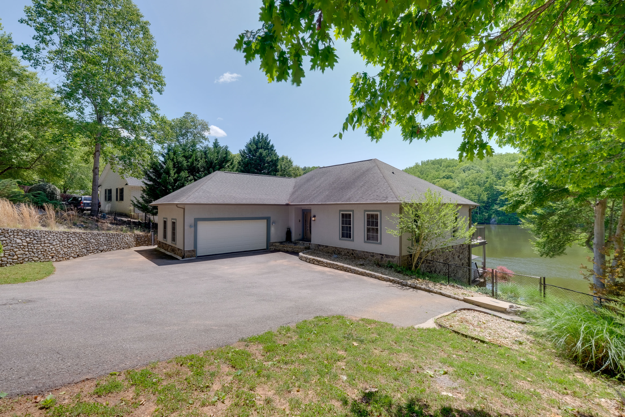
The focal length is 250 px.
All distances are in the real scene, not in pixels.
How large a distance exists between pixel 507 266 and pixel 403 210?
17640 mm

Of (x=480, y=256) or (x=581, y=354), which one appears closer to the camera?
(x=581, y=354)

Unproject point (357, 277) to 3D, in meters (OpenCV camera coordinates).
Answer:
(1.75, 2.68, 9.93)

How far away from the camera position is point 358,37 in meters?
4.27

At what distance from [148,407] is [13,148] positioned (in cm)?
2362

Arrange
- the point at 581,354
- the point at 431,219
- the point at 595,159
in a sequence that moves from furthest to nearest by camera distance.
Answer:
the point at 431,219 → the point at 595,159 → the point at 581,354

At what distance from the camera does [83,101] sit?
18.1 metres

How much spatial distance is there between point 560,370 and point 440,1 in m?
5.57

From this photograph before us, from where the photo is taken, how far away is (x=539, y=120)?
4934 millimetres

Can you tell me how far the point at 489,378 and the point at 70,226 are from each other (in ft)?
62.5

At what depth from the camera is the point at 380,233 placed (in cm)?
1187

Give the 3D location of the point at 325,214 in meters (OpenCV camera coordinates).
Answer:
(0.73, 0.35, 14.34)

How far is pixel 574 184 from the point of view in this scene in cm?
712

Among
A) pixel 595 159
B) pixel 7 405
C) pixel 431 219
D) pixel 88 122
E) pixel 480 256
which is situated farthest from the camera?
pixel 480 256

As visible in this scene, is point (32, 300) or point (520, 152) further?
point (520, 152)

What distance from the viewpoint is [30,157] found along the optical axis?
17.6 meters

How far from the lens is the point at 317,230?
1478 centimetres

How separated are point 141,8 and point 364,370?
86.9 ft

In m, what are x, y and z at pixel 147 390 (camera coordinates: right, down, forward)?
(-1.99, 2.19, 3.07)

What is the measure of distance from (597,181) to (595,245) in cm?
940

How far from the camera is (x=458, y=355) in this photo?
419 cm

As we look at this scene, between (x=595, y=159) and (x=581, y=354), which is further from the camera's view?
(x=595, y=159)

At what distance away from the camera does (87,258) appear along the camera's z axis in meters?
12.7
